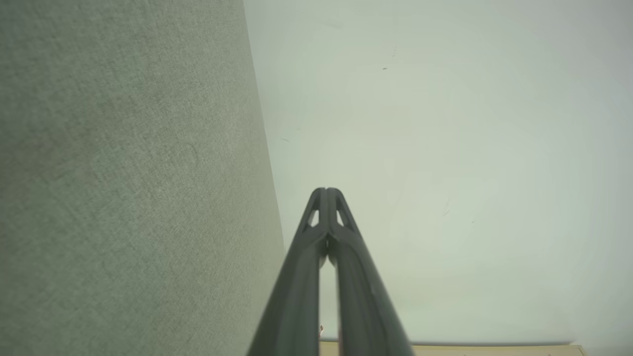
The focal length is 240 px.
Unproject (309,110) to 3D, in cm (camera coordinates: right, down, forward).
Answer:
(-1.8, -18.6, 57.9)

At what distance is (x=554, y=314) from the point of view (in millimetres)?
795

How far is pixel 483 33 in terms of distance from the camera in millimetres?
454

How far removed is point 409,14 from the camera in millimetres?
465

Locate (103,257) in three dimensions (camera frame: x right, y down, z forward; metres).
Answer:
(-0.123, 0.040, 0.133)

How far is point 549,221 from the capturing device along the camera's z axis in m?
0.633

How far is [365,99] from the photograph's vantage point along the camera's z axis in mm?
550

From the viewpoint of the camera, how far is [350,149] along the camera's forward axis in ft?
2.000

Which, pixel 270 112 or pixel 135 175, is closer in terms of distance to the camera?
pixel 135 175

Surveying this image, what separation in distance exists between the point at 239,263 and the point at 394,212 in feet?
1.606

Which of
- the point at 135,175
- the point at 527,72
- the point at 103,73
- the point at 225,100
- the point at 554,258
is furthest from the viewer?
the point at 554,258

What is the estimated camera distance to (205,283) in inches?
9.30

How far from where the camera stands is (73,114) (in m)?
0.113

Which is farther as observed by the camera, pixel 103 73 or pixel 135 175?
pixel 135 175

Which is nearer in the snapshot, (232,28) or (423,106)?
(232,28)

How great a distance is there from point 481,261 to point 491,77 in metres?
0.531

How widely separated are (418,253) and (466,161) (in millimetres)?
318

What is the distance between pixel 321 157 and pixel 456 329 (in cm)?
85.1

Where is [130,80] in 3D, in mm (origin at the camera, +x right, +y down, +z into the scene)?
(-114, -66, 142)

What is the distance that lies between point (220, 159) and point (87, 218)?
140mm

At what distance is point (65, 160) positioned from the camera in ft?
0.362

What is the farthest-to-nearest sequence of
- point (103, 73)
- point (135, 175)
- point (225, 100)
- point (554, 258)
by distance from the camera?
point (554, 258), point (225, 100), point (135, 175), point (103, 73)

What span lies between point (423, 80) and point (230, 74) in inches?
16.56
